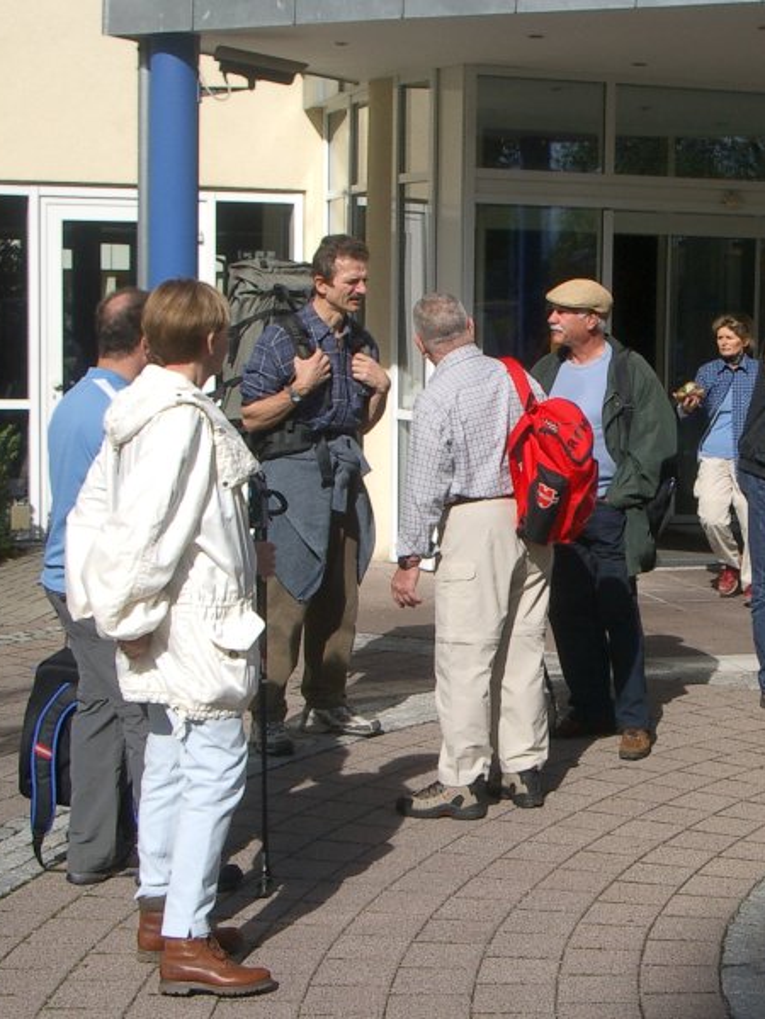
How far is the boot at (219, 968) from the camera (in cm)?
452.3
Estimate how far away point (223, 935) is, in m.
4.683
